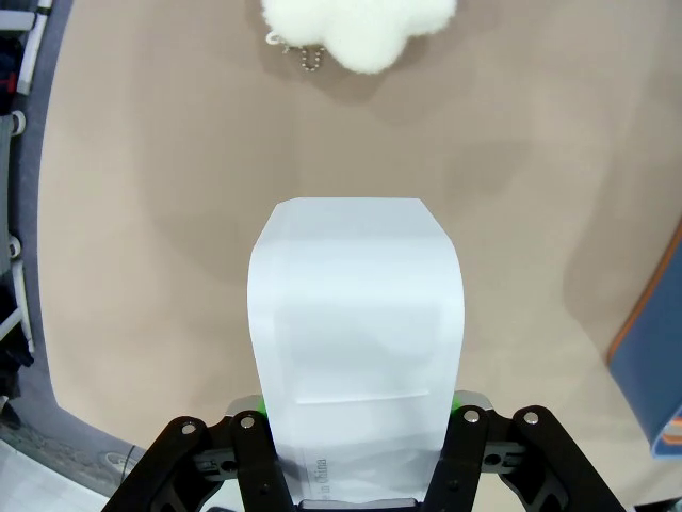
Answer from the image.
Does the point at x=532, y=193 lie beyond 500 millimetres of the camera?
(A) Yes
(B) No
(B)

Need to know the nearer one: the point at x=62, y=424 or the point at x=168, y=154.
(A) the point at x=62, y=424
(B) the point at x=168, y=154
(B)

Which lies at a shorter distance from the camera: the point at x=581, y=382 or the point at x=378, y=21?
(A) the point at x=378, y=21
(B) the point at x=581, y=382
(A)

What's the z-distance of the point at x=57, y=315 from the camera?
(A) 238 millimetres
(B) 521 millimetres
(A)

